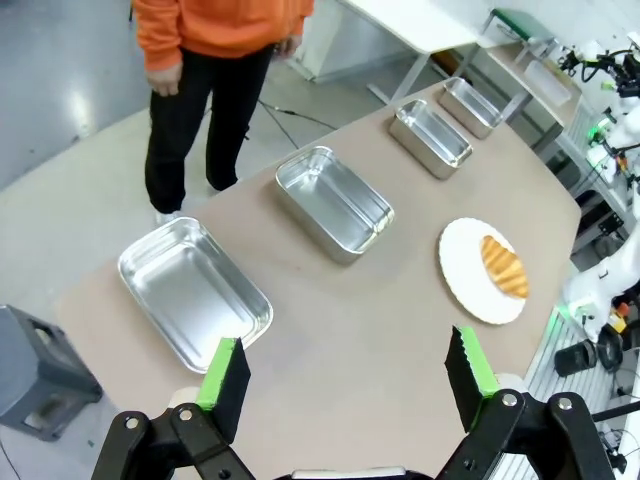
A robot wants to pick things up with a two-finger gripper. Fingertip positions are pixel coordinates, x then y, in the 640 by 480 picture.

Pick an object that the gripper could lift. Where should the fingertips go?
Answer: [[207, 275], [236, 253]]

